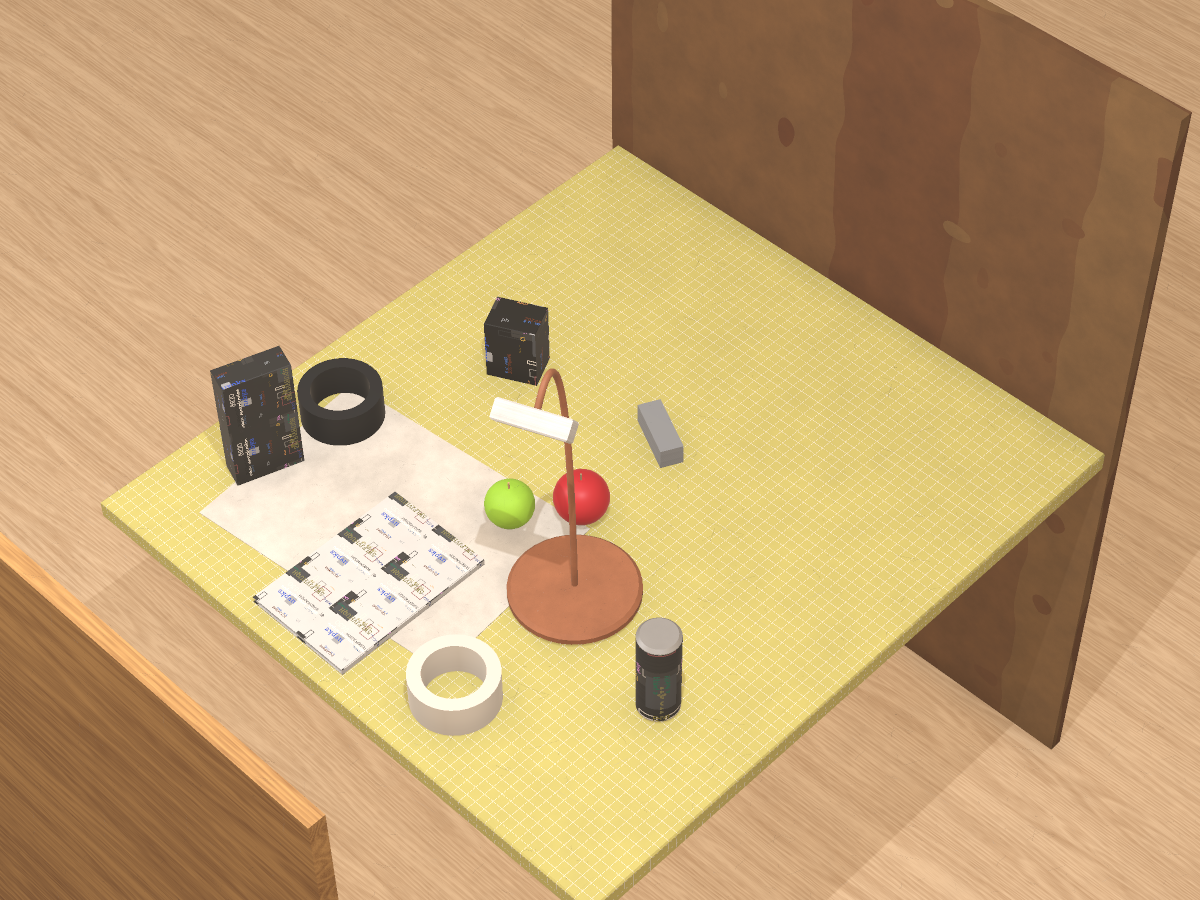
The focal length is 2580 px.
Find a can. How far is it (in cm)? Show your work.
Location: (658, 669)
Edges: (635, 669), (681, 670)
Apparent span = sqrt((681 - 635)**2 + (670 - 669)**2) = 46 px
Physical span ~ 5.2 cm
Distance = focal length * physical span / apparent span = 2580 * 5.2 / 46 = 291.7 cm
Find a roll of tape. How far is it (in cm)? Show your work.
Location: (347, 420)
Edges: (299, 407), (383, 396)
Apparent span = sqrt((383 - 299)**2 + (407 - 396)**2) = 85 px
Physical span ~ 10.7 cm
Distance = focal length * physical span / apparent span = 2580 * 10.7 / 85 = 324.8 cm
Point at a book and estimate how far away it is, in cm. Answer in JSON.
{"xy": [368, 582], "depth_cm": 310.6}
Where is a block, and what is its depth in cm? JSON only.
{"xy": [660, 433], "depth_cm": 323.9}
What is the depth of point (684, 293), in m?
3.45
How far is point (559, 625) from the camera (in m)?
3.05
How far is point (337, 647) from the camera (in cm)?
304.0
